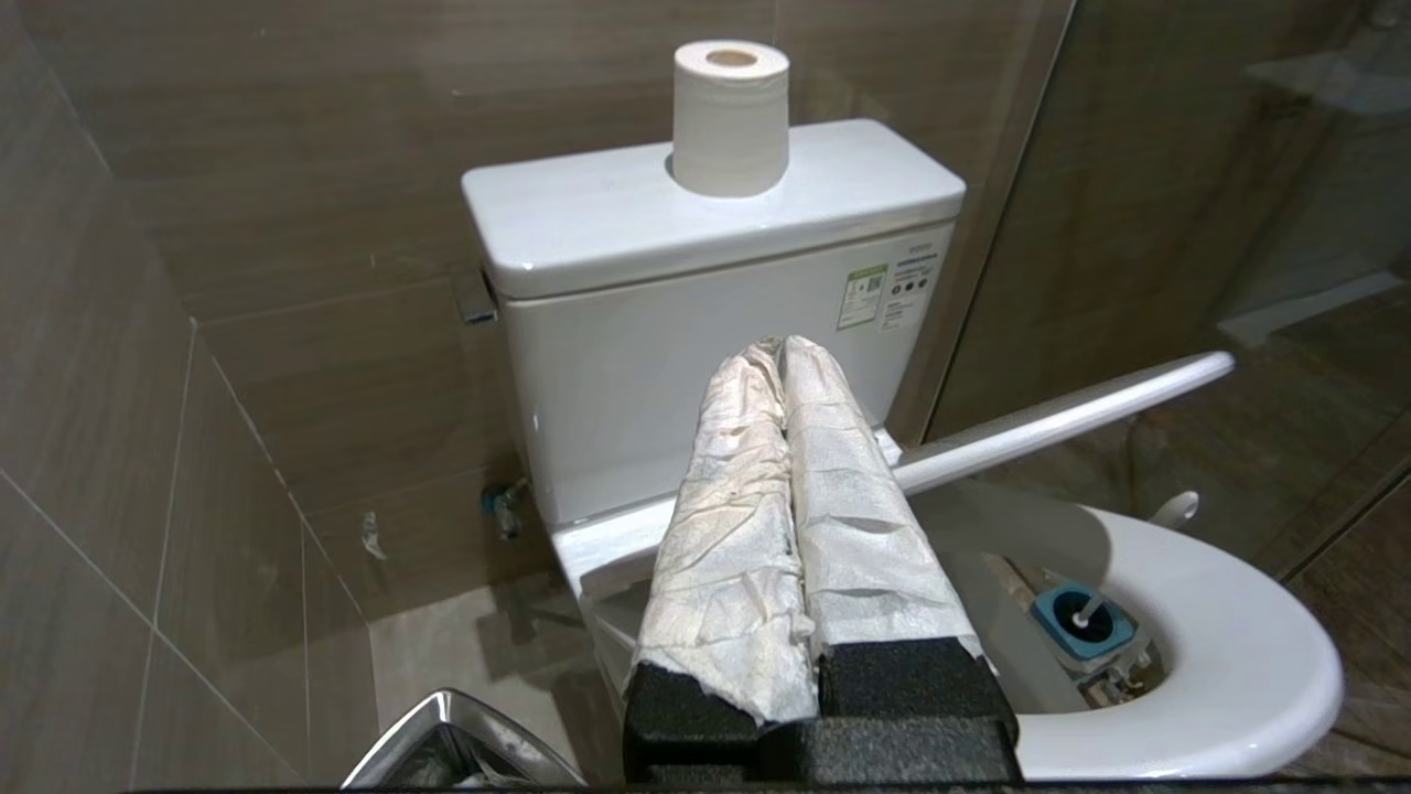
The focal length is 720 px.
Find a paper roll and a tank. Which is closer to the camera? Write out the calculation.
Paper roll: at (731, 115), depth ≈ 54.4 cm
Tank: at (661, 353), depth ≈ 60.7 cm
Comparison: 54.4 < 60.7
Closer: paper roll
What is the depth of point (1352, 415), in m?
0.661
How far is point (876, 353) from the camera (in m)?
0.738
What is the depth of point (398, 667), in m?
1.056
